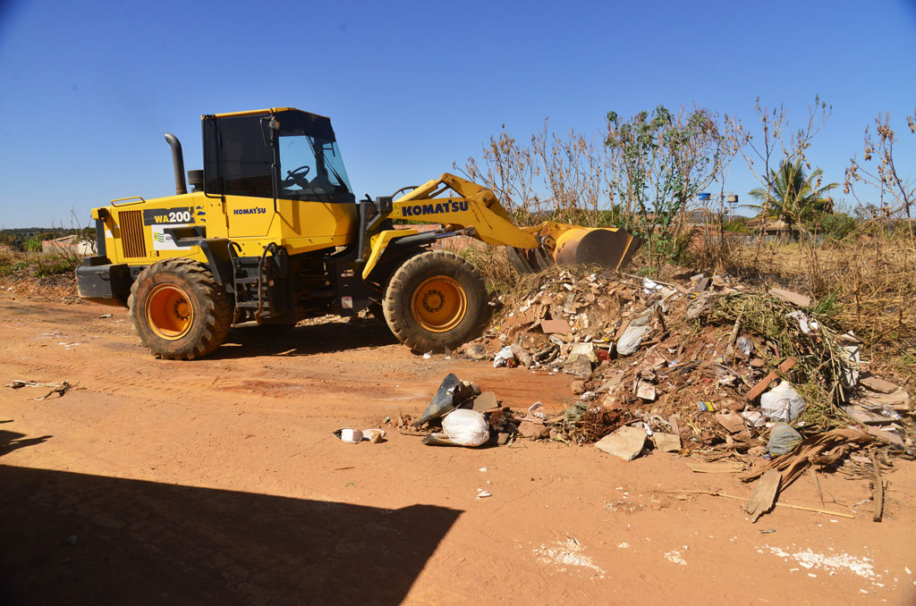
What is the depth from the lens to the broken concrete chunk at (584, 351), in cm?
688.7
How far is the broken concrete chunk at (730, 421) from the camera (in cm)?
471.1
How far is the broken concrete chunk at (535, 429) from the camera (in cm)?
496.9
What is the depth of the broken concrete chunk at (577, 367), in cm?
665.2
